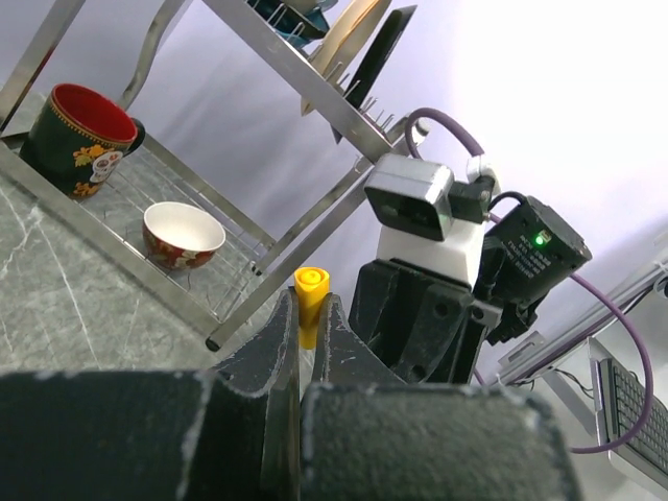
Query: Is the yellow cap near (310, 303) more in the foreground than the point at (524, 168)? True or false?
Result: true
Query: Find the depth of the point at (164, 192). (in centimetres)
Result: 77.0 cm
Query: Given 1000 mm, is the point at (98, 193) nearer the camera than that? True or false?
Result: true
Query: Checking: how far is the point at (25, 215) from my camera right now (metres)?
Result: 0.503 m
